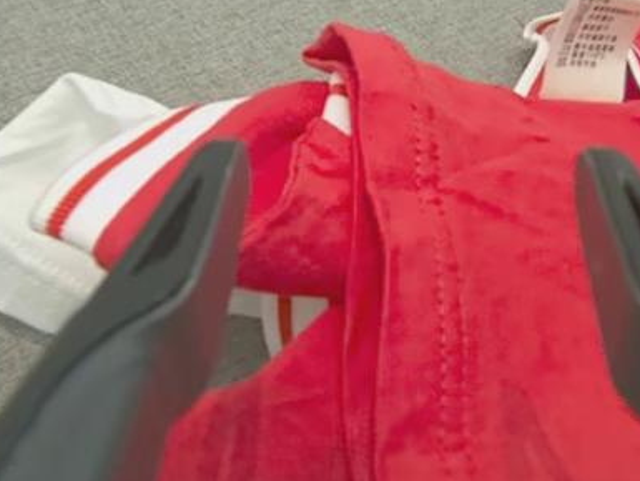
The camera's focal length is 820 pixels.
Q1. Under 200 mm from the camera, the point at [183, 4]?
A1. Nope

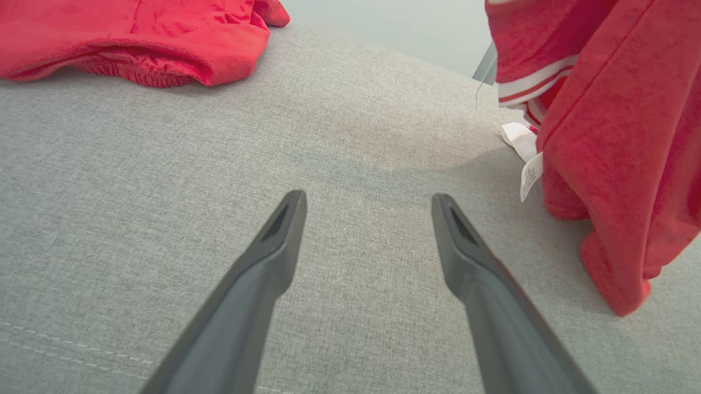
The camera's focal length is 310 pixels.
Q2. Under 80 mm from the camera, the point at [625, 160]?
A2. Nope

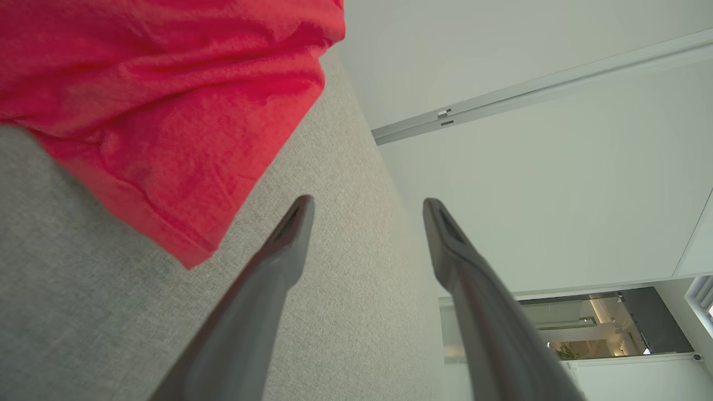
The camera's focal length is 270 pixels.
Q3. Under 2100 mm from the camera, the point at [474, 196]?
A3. Yep

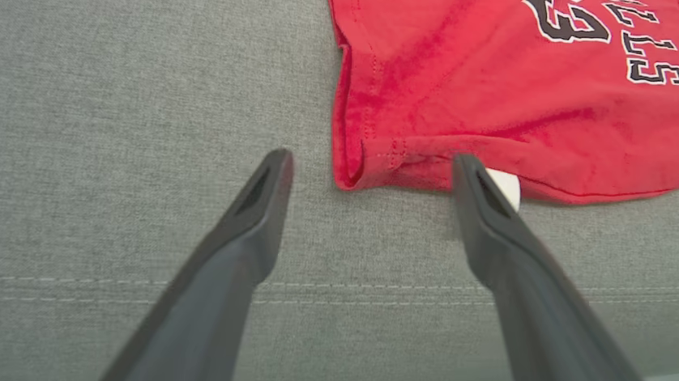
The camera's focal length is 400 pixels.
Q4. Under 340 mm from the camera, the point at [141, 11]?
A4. Yep

